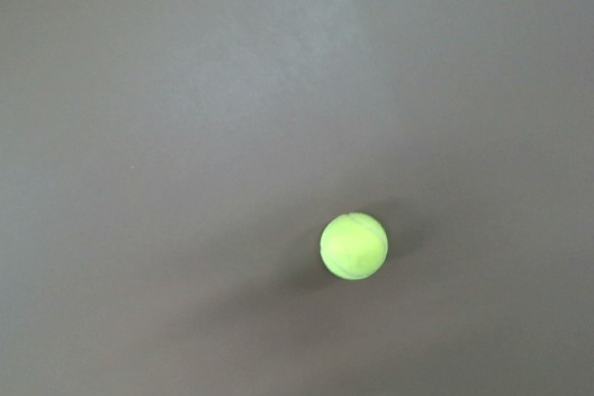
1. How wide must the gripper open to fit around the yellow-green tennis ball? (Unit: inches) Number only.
2.5
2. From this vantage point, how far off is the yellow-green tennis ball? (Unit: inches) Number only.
16.1
